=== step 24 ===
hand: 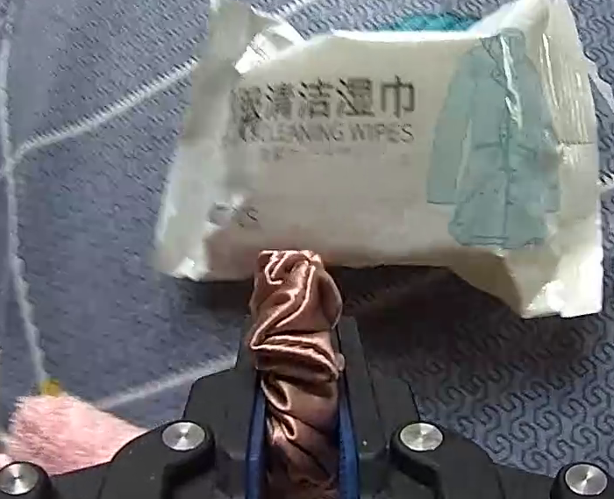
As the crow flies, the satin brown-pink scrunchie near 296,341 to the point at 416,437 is 30 mm.
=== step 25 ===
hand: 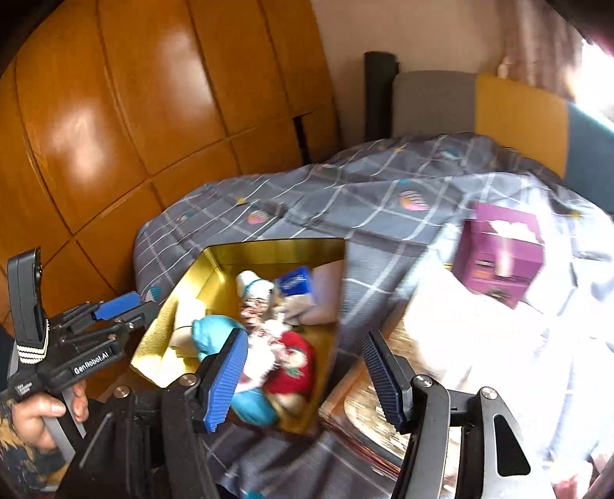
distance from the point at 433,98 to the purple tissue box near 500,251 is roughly 879 mm
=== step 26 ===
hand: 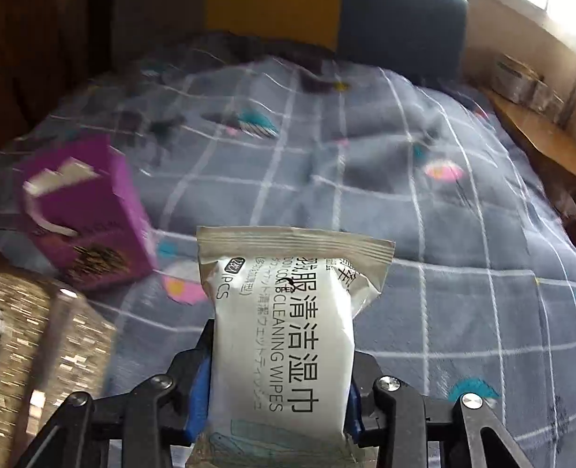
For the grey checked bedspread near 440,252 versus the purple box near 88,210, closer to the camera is the purple box.
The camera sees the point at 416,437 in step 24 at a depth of 79 mm.
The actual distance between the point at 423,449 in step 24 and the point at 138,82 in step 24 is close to 198 mm.
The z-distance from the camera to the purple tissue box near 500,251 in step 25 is 175 mm.
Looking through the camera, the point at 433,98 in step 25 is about 718 mm away.
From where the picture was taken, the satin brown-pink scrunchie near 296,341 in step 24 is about 99 mm away.
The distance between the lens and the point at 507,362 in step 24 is 165 mm.
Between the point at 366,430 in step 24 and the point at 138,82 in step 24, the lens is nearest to the point at 366,430 in step 24.
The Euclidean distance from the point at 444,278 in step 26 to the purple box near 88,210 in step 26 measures 363 mm.
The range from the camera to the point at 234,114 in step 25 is 915 mm.
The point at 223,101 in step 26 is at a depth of 483 mm.
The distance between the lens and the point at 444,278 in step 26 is 298 mm.
